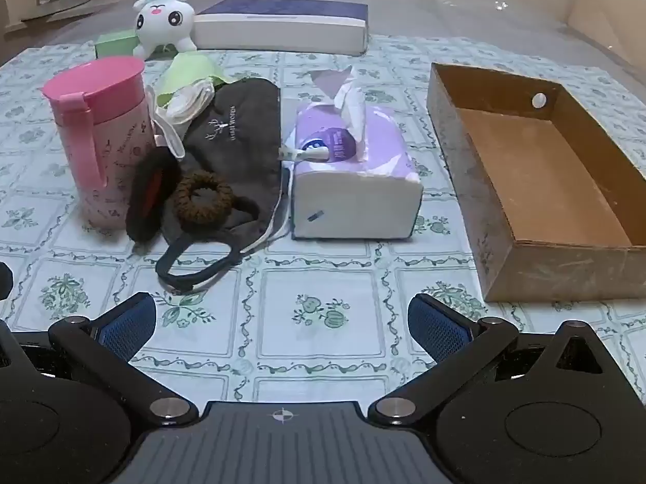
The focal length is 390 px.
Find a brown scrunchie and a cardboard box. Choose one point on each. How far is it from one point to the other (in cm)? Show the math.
Brown scrunchie: at (189, 211), depth ≈ 30.1 cm
Cardboard box: at (562, 218), depth ≈ 32.5 cm
Gap across the image ≈ 36.5 cm
Depth gap = 32.5 − 30.1 = 2.4 cm
Straight-line distance = √(gap across the image² + depth gap²) = √(36.5² + 2.4²) = 36.6 cm
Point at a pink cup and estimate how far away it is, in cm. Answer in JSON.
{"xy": [98, 100], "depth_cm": 26.1}
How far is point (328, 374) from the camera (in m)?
0.227
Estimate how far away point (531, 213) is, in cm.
33.3
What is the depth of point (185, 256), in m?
0.304
